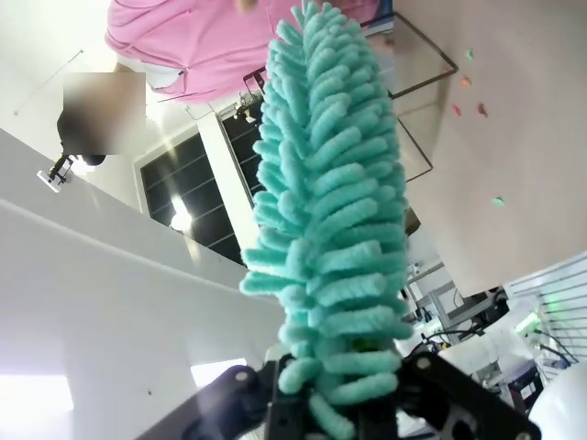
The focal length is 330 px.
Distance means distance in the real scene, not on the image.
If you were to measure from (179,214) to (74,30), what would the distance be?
10.299ft

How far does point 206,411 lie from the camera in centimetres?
8.4

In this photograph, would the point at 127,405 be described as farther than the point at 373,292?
Yes

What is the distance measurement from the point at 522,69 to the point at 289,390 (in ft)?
1.612

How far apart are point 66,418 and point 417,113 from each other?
198.2 centimetres

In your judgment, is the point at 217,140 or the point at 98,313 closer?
the point at 98,313

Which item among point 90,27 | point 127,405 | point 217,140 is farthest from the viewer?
point 217,140

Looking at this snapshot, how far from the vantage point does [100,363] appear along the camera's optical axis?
1669 mm

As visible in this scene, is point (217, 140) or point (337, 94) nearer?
point (337, 94)

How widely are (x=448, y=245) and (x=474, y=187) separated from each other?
0.434m

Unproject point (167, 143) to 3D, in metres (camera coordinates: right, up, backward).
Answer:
(-1.960, 1.413, -5.110)

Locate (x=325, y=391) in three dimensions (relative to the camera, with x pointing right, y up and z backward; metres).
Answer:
(0.011, -0.048, -0.091)

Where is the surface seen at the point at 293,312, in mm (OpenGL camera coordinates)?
(2, -26, -104)

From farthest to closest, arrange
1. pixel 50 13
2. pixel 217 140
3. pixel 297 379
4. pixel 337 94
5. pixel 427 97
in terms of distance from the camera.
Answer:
1. pixel 217 140
2. pixel 50 13
3. pixel 427 97
4. pixel 337 94
5. pixel 297 379

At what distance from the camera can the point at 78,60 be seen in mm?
2674

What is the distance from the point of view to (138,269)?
2422 millimetres

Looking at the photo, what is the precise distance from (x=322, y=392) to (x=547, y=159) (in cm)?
51.1

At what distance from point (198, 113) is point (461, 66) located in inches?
196.60

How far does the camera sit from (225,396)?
89mm

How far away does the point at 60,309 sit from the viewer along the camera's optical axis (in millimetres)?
1583

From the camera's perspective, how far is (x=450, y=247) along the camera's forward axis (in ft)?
3.542

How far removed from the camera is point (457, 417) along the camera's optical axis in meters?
0.076

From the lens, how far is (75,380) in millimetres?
1442
